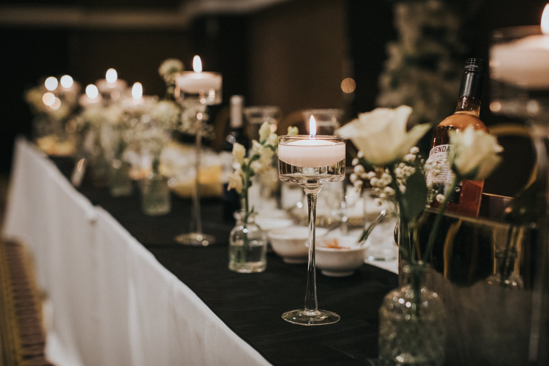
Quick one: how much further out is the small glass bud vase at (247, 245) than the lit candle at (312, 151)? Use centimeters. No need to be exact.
About 34cm.

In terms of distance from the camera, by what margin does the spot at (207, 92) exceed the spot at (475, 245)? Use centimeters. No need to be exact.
About 64cm.

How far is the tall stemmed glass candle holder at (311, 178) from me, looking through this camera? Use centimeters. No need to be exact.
About 104cm.

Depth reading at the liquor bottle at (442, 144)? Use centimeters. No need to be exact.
About 113cm.

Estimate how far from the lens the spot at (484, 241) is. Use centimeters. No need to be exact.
About 95cm.

